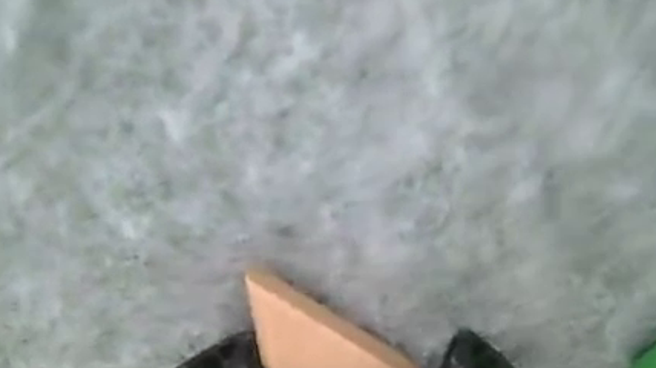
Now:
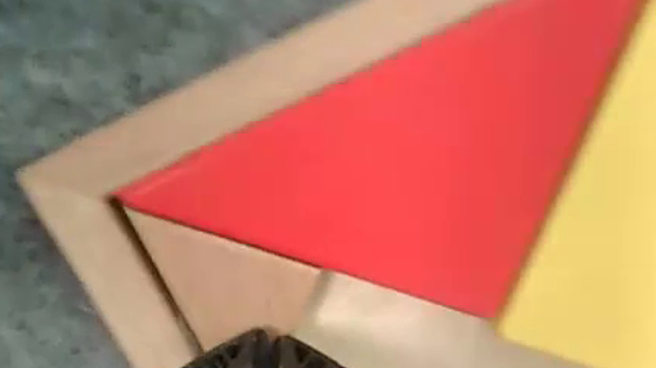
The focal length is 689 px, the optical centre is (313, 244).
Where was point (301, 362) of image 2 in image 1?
on the gripper
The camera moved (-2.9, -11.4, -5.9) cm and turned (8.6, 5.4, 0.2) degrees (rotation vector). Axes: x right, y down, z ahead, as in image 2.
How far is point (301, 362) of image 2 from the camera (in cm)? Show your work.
Same point in image 1: it moves with the camera, so can't triangulate
Depth ≈ 11.6 cm
